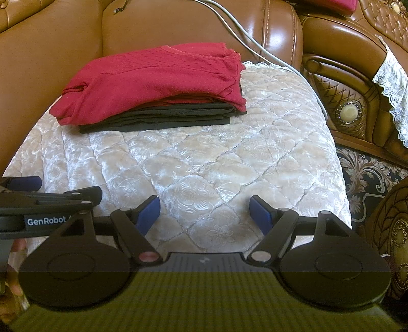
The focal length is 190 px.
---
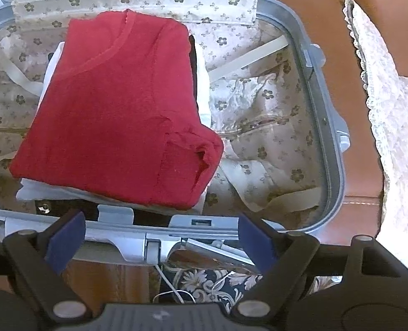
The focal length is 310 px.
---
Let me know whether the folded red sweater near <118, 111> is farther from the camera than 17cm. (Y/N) Y
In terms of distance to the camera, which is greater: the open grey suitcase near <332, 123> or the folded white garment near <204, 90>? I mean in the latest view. The folded white garment
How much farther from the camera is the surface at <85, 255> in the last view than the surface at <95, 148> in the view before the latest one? 5.7cm
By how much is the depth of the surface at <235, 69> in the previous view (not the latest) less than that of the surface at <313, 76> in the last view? 11.3cm
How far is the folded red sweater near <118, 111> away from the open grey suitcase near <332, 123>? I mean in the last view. 21.0cm
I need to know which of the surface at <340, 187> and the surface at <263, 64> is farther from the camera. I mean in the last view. The surface at <263, 64>
